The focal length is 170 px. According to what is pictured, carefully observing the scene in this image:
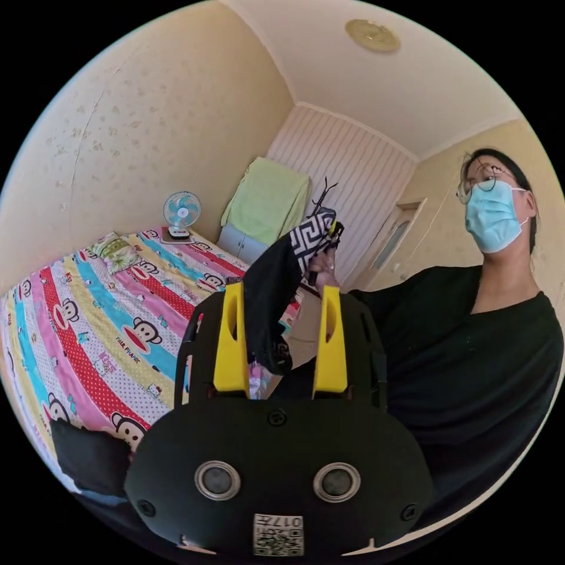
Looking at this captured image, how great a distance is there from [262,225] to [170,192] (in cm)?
114.6

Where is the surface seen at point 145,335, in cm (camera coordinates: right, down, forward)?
(-63.0, 21.1, 56.4)

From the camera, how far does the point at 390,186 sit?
1.73m

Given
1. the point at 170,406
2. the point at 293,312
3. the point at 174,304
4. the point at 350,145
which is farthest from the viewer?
the point at 350,145

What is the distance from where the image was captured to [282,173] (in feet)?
5.81

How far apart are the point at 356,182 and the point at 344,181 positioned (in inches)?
6.60

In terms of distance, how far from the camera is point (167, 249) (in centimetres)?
108.9

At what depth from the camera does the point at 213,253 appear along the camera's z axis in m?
1.33

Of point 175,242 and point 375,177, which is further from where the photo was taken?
point 375,177

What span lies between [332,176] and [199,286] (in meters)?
2.08

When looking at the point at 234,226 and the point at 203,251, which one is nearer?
the point at 203,251

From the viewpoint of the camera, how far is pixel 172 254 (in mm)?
1074

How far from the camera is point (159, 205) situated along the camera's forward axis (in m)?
1.10

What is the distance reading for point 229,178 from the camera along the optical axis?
169.7 cm

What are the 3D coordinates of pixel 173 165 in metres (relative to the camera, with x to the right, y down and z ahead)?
(-0.947, -1.028, 0.966)

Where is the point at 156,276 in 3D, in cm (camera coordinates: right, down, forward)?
(-80.9, -7.3, 85.3)

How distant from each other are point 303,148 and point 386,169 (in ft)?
3.81

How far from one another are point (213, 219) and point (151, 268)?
1.31 m

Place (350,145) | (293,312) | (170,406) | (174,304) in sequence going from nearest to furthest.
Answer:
(170,406)
(174,304)
(293,312)
(350,145)

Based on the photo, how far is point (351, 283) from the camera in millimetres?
2470

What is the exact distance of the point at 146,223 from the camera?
3.562 ft

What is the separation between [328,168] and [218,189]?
144.2 centimetres

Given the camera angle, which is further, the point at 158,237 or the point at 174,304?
the point at 158,237
